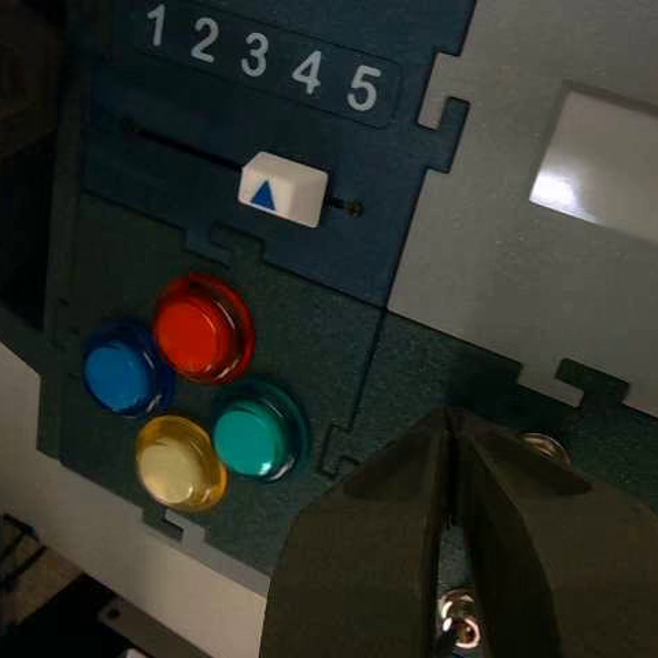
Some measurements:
the top switch located at (284, 185) depth (inches) = 5.4
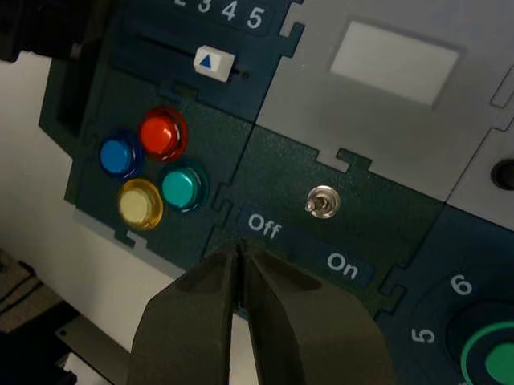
the top switch located at (214, 62) depth (inches) = 6.8
